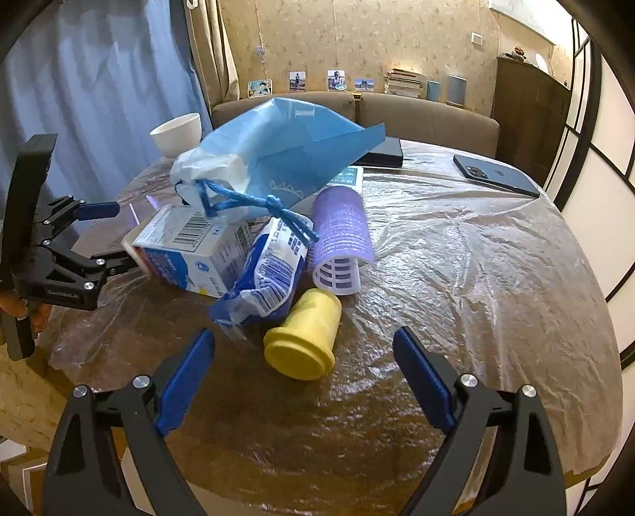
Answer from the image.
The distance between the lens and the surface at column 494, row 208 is 8.2 inches.
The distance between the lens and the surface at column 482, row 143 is 43.2 inches.
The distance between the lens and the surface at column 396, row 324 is 5.5 inches.
